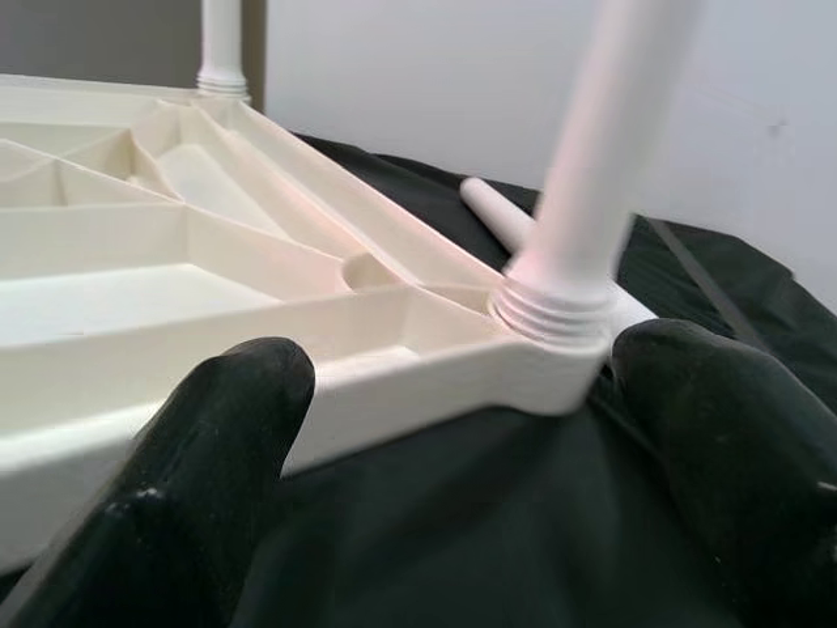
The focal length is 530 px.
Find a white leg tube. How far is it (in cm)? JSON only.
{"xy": [219, 77], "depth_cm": 48.2}
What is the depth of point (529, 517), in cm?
17.7
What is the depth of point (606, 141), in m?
0.17
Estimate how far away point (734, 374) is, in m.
0.07
